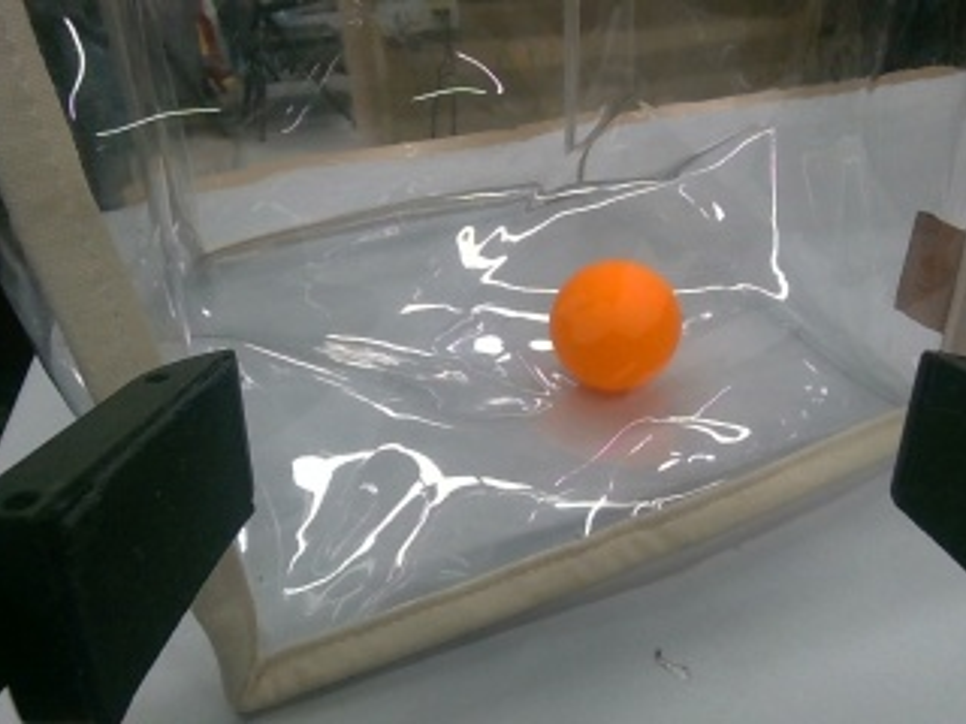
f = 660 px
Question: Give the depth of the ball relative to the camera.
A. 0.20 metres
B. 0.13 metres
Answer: A. 0.20 metres

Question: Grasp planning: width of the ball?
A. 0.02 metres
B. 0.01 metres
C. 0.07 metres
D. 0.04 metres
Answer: D. 0.04 metres

